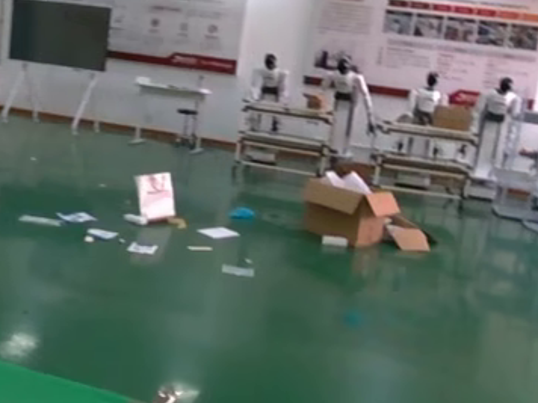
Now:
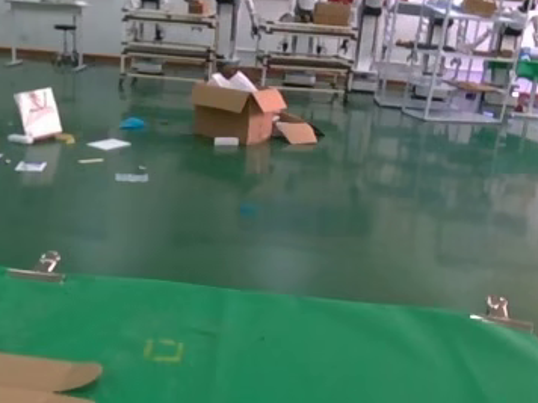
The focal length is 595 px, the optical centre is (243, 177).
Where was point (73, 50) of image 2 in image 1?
[192, 133]
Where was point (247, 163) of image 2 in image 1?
[353, 265]
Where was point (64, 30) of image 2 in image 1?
[186, 115]
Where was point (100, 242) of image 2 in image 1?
[201, 335]
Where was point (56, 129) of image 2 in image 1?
[170, 212]
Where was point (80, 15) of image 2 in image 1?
[203, 102]
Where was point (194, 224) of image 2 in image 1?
[296, 327]
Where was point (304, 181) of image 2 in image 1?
[413, 292]
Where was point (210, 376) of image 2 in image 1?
out of view
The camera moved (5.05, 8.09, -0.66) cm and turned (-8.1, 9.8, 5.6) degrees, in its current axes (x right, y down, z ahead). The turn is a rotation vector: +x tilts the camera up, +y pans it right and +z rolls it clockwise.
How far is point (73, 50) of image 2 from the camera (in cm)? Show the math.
Same point in image 1: (192, 133)
Lens distortion: small
Without the rotation = (192, 133) rotated by (8.1, -9.8, -5.6) degrees = (76, 55)
Parallax in y = 55 - 50 = 5 px, too small to triangulate
Depth by eye: about 764.8 cm
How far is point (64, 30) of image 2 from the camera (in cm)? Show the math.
Same point in image 1: (186, 115)
Lens distortion: small
Without the rotation = (186, 115) rotated by (8.1, -9.8, -5.6) degrees = (67, 36)
Parallax in y = 36 - 30 = 6 px, too small to triangulate
Depth by eye: about 770.9 cm
